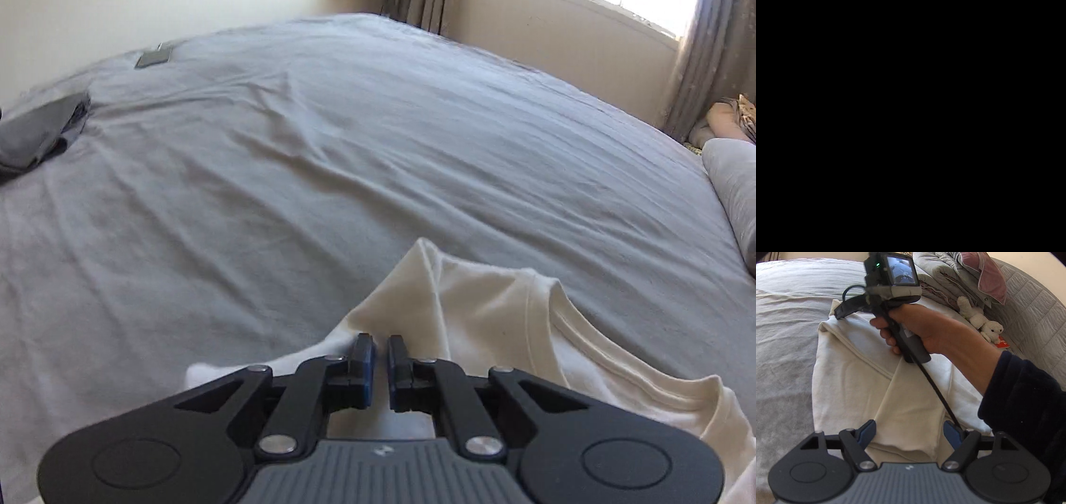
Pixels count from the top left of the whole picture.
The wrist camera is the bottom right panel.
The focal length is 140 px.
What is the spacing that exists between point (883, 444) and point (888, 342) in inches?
6.01

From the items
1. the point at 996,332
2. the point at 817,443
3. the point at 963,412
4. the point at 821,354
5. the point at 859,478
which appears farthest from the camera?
the point at 996,332

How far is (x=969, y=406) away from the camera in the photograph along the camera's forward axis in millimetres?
259

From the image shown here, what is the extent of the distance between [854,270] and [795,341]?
29.15 inches

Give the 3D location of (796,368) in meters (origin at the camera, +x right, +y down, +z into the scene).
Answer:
(-0.155, -0.027, 0.155)

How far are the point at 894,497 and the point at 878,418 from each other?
13.1 cm

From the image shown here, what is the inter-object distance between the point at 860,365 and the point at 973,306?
0.923m

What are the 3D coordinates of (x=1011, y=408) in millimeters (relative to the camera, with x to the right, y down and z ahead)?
(122, 24, 139)

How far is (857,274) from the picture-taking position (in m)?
0.540

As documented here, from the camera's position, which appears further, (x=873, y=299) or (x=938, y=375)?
(x=938, y=375)

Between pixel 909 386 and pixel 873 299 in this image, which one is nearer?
pixel 873 299

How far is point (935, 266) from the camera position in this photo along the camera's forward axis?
0.549 metres

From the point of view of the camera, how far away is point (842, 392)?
16.6 centimetres

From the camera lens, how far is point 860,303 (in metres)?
0.173

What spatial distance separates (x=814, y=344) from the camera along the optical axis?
0.630 feet

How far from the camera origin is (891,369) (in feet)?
0.724

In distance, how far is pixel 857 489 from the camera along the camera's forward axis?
4.1 cm
